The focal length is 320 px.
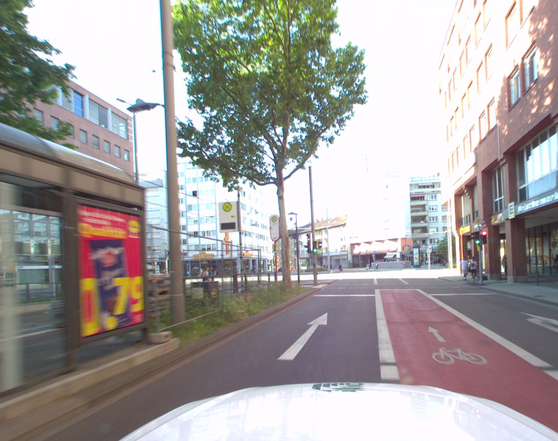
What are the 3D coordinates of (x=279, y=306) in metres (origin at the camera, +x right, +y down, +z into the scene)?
(0.05, 2.90, 10.55)

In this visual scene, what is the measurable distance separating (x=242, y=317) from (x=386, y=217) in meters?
72.0

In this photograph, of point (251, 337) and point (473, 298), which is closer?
point (251, 337)

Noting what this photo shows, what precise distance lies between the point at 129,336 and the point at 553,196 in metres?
15.8

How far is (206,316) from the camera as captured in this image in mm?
7921

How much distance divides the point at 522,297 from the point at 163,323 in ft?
40.8

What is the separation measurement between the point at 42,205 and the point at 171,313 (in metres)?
3.14

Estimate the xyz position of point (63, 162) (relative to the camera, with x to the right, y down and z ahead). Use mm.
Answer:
(-2551, -643, 4500)

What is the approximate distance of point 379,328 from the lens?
266 inches

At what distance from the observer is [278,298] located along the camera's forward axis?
12242 mm

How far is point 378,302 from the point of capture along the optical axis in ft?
37.2

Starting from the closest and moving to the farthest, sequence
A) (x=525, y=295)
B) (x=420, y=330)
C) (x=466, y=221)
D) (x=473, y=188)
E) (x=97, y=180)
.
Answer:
(x=97, y=180) < (x=420, y=330) < (x=525, y=295) < (x=473, y=188) < (x=466, y=221)

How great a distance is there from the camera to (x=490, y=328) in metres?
6.16

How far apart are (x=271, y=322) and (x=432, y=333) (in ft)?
13.4

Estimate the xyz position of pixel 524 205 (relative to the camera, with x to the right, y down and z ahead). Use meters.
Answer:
(12.45, -0.82, 14.34)

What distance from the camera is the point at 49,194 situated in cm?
606

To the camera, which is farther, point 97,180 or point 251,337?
point 251,337

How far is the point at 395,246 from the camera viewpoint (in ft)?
240

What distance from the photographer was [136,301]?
529 cm

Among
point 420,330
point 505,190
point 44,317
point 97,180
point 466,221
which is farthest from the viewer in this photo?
point 466,221

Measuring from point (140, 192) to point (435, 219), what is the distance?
7993 centimetres

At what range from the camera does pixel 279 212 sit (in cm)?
1816

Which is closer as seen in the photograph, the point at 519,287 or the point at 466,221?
the point at 519,287
